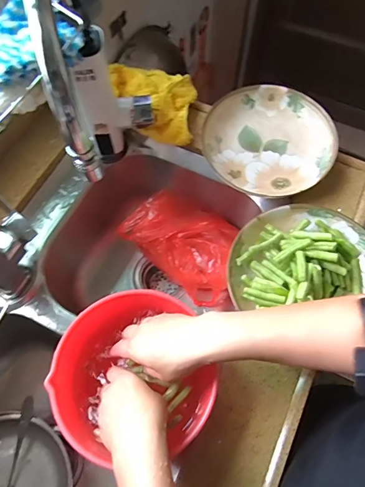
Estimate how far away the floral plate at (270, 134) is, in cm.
55.5
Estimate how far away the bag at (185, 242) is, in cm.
64.9
